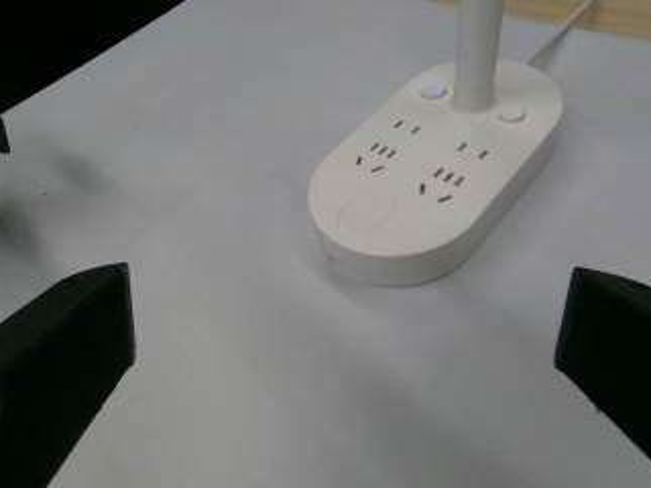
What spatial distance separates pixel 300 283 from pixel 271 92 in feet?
0.655

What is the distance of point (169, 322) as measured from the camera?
258 mm

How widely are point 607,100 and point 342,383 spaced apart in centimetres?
25.0

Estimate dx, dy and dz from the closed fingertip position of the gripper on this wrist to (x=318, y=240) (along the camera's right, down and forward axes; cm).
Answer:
(-0.7, -0.8, 16.0)

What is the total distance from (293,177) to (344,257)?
0.313ft

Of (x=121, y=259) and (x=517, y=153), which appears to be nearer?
(x=517, y=153)

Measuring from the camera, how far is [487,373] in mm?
207

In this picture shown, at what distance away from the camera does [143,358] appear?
0.809 feet

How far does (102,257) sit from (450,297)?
23.2cm

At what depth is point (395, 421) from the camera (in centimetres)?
20.2

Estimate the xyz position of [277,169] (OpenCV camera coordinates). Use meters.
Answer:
(-0.035, -0.054, 0.319)

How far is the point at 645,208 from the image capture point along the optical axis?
242 millimetres

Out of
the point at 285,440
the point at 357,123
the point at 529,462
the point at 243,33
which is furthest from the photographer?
the point at 243,33

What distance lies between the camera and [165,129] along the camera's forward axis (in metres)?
0.381

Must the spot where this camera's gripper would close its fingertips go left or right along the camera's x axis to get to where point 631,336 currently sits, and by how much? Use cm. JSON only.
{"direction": "right", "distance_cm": 5.0}

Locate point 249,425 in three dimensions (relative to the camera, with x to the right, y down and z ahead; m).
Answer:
(-0.037, 0.089, 0.213)

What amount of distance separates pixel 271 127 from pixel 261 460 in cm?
24.4

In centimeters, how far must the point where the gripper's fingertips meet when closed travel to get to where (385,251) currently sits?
11.3

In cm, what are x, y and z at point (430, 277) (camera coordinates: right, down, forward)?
(5.5, 1.8, 23.6)

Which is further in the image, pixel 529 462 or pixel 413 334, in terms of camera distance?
pixel 413 334

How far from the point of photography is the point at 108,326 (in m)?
0.079

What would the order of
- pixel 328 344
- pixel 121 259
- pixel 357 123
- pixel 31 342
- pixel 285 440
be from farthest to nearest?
pixel 357 123 > pixel 121 259 > pixel 328 344 > pixel 285 440 > pixel 31 342

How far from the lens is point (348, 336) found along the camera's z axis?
23.1 cm

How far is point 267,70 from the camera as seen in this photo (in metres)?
0.403

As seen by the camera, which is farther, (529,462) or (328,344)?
(328,344)

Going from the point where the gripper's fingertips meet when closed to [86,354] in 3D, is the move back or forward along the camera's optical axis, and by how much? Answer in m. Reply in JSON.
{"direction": "back", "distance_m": 0.040}

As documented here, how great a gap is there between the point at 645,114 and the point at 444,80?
12.2cm
